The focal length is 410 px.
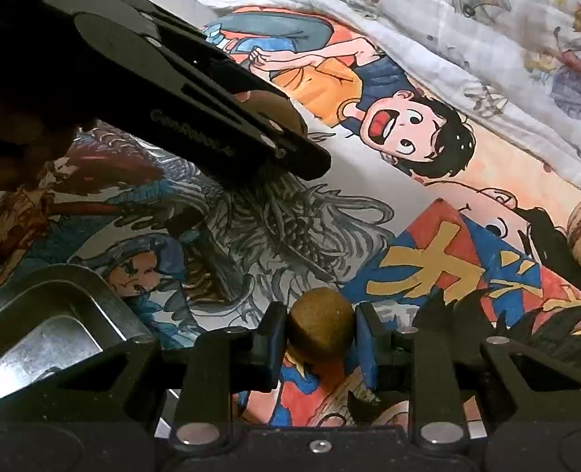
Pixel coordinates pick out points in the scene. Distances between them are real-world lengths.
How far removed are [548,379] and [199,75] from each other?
0.151 m

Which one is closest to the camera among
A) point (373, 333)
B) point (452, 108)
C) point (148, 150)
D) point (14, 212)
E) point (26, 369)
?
point (373, 333)

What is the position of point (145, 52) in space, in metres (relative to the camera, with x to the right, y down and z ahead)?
(-0.052, -0.063, 0.129)

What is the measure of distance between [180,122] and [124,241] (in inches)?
3.77

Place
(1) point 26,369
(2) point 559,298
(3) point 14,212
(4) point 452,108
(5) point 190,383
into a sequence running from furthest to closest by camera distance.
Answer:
1. (4) point 452,108
2. (3) point 14,212
3. (2) point 559,298
4. (1) point 26,369
5. (5) point 190,383

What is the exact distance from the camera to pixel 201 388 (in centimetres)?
7.1

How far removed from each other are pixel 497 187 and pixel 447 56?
0.106 metres

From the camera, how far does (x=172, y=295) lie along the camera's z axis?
0.607ft

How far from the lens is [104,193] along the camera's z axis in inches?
8.61

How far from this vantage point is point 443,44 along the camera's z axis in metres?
0.262

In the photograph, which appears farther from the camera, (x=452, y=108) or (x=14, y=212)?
(x=452, y=108)

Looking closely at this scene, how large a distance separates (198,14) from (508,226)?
1.759ft

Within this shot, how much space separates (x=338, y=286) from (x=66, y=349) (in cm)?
13.0

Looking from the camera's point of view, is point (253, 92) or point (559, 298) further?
point (253, 92)

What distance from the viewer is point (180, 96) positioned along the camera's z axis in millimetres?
122

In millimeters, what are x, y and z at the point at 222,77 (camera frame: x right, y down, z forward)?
(-38, -86, 214)

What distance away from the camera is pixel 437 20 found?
256 millimetres

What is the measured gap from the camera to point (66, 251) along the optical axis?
7.68 inches

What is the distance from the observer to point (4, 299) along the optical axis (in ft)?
0.542

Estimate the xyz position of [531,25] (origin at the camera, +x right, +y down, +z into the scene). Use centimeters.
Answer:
(14.9, -13.1, 20.4)

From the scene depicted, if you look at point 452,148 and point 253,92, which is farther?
point 452,148

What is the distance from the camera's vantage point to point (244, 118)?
157mm

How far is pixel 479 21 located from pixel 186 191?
0.716 ft
